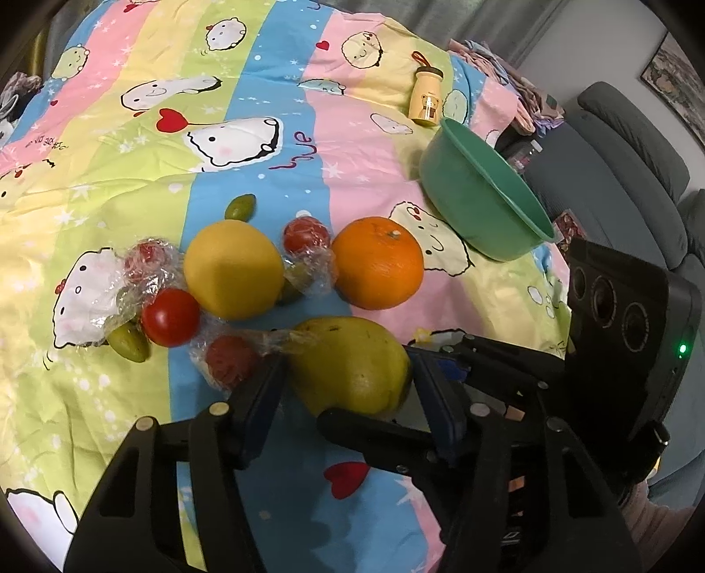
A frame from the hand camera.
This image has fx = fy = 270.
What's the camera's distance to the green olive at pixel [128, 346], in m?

I'd estimate 0.103 meters.

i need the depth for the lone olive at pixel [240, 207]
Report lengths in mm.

182 millimeters or so.

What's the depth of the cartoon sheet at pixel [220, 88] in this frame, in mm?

It's 284 millimeters away.

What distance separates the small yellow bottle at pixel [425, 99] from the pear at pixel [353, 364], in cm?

That's roughly 57.4 centimeters.

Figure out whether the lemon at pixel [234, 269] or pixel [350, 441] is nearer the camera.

That would be pixel [350, 441].

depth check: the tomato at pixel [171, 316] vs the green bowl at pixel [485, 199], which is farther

The green bowl.

